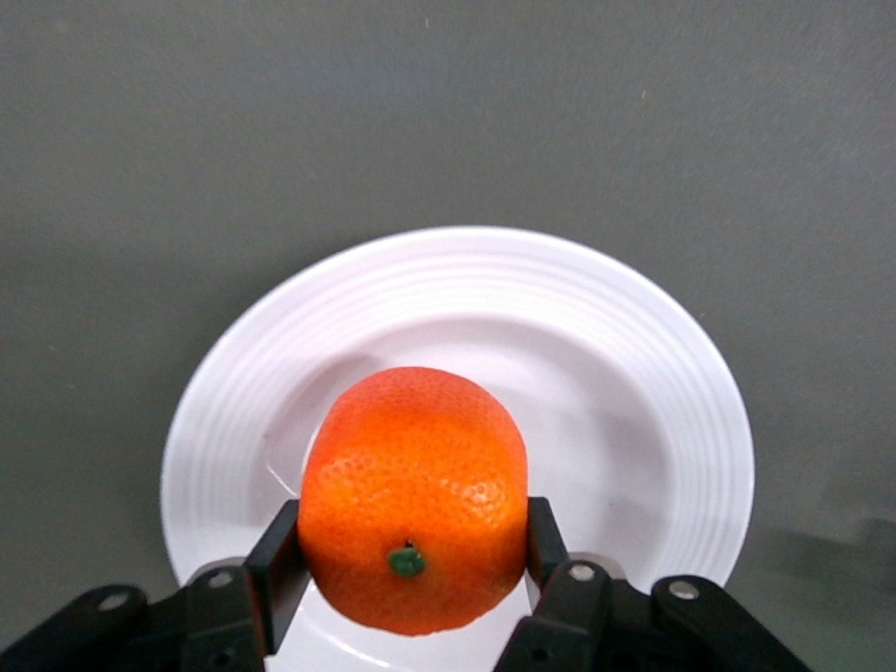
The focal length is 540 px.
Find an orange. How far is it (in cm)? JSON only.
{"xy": [412, 504], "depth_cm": 12.9}
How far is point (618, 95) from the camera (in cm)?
19.5
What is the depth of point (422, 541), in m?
0.129
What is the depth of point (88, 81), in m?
0.183
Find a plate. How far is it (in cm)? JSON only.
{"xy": [620, 392], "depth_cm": 20.5}
